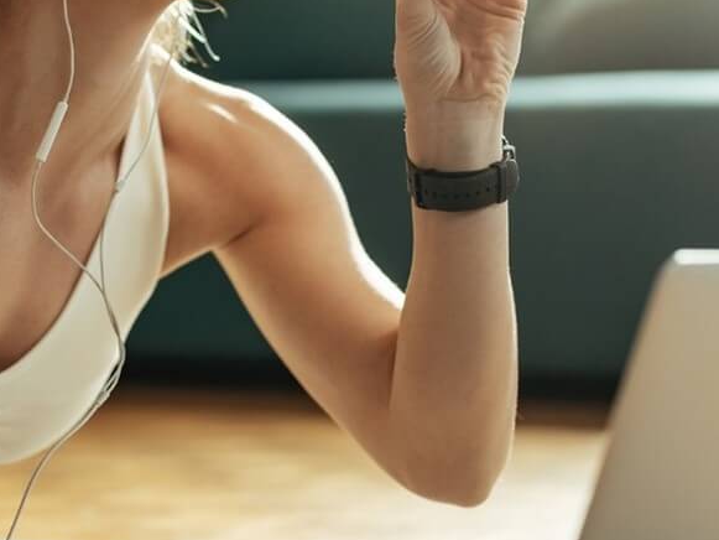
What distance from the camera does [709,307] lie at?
78 centimetres

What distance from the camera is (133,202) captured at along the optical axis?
1.30 m

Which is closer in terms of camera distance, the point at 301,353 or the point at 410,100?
the point at 410,100

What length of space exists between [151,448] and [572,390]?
86 centimetres

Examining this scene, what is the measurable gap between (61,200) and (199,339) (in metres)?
1.77

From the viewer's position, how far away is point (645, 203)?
273cm

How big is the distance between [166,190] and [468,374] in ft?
0.90

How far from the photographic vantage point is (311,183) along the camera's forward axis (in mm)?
1360

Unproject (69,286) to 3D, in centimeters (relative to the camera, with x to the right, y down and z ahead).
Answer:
(-20, 1, 127)

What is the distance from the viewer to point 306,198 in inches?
53.4

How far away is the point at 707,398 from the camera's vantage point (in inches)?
32.0

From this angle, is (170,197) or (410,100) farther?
(170,197)

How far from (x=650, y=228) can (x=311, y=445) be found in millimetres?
622

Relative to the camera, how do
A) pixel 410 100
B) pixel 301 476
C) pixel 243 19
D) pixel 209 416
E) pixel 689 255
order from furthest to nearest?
pixel 243 19 → pixel 209 416 → pixel 301 476 → pixel 410 100 → pixel 689 255

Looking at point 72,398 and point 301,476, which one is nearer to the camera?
point 72,398

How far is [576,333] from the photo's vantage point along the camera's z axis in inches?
109

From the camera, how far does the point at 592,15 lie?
3.44 m

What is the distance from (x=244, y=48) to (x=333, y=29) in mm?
177

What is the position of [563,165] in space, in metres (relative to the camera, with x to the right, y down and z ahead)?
(0.30, -0.15, 2.76)

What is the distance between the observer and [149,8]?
116 cm

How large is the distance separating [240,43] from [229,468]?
1422 mm

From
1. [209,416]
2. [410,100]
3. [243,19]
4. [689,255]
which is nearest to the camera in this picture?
[689,255]

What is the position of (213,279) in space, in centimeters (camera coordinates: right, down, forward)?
(-23, 1, 299)
